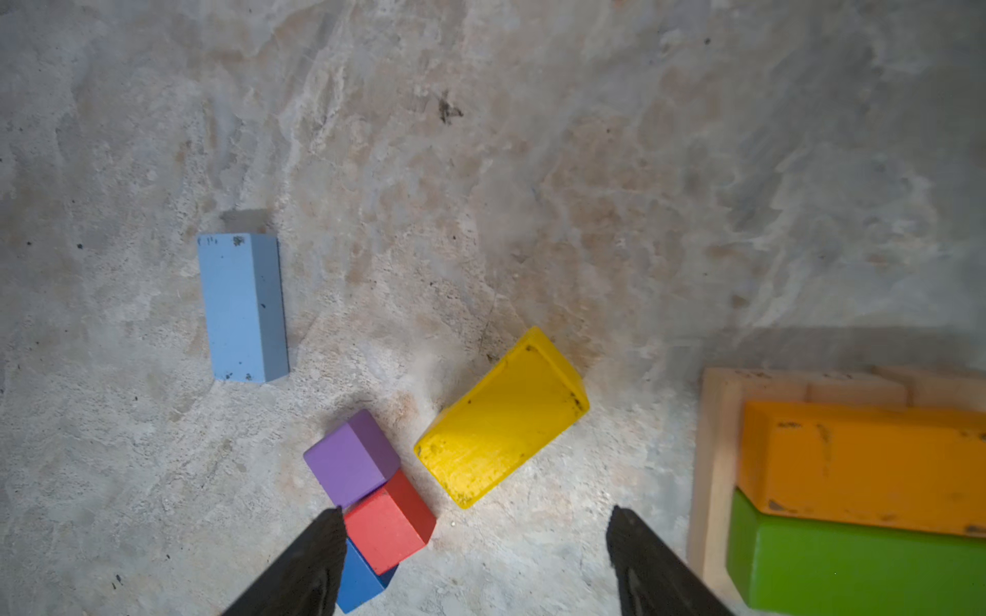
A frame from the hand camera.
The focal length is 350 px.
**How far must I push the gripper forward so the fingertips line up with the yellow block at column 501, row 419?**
The along-axis distance from the fingertips to the yellow block at column 501, row 419 works out to 1.2 in.

